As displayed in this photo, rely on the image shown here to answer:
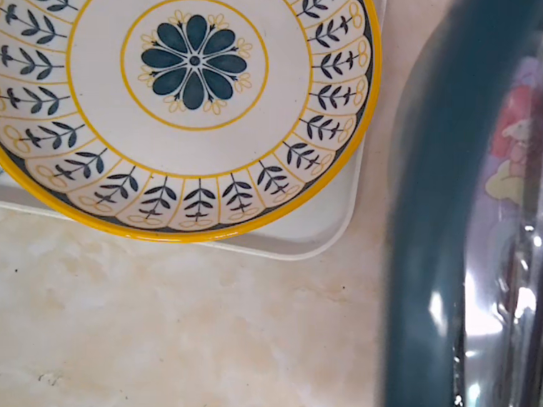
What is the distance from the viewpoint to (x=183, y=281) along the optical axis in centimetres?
27.0

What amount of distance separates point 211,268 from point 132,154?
69mm

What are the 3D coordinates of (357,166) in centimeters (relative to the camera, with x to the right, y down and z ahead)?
(5.0, -2.0, 27.1)

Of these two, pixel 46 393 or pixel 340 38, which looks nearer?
pixel 46 393

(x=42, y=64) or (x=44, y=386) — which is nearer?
(x=44, y=386)

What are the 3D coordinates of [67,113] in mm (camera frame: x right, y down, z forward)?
(-99, -43, 281)

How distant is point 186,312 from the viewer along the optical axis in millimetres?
266

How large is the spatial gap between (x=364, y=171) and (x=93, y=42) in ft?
0.526

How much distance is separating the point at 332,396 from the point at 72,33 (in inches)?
9.02

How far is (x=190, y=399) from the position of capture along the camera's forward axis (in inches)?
10.06

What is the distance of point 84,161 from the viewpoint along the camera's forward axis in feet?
0.895

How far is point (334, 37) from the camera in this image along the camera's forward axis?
0.289 metres

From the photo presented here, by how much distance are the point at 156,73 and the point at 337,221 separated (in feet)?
0.411

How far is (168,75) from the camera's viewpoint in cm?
28.9

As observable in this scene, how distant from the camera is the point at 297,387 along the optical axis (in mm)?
255

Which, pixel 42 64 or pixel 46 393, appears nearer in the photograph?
pixel 46 393

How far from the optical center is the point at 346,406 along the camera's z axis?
0.824 feet

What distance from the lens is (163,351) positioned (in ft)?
0.859

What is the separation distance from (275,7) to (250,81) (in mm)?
49

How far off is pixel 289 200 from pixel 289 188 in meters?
0.012

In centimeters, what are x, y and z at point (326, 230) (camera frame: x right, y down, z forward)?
(3.3, 1.5, 26.9)
